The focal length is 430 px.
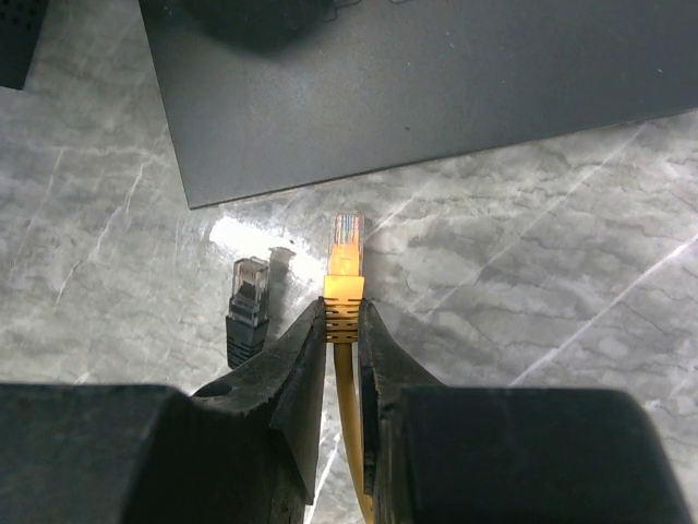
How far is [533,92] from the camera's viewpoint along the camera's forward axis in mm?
117

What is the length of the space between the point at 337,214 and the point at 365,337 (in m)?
0.062

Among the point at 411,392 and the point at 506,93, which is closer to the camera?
the point at 411,392

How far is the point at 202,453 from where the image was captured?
1.69 inches

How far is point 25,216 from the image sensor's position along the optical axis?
0.567ft

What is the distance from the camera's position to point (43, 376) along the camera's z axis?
185mm

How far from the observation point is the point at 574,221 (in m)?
0.145

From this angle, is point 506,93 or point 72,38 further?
point 72,38

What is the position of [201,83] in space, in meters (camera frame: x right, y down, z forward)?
(-0.048, -0.054, 0.130)

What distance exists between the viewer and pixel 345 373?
143 millimetres

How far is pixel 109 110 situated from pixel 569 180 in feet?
0.553

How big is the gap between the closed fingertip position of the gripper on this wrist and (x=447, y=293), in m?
0.039

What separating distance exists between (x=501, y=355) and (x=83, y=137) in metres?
0.179

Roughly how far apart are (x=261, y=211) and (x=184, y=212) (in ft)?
0.100

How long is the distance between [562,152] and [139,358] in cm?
18.0

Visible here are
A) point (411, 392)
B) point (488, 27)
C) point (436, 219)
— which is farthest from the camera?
point (436, 219)

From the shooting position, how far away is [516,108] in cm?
11.9

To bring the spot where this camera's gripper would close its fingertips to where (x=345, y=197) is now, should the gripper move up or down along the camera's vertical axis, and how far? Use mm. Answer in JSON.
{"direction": "up", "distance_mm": 41}

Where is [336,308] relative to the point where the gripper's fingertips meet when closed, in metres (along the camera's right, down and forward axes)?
(-0.001, -0.003, -0.009)

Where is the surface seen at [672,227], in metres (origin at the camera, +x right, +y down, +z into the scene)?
(0.105, -0.011, 0.142)

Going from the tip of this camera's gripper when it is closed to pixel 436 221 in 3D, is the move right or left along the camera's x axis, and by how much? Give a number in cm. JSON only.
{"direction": "right", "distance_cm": 3.3}

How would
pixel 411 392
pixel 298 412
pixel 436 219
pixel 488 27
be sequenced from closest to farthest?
pixel 411 392 < pixel 298 412 < pixel 488 27 < pixel 436 219

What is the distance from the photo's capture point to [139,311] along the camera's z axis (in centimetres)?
17.3

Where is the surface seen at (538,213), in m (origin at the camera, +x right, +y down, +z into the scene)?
(0.062, -0.016, 0.146)

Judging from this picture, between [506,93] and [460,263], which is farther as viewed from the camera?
[460,263]

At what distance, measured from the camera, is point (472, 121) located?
12.2cm

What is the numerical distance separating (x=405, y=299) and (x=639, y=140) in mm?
94
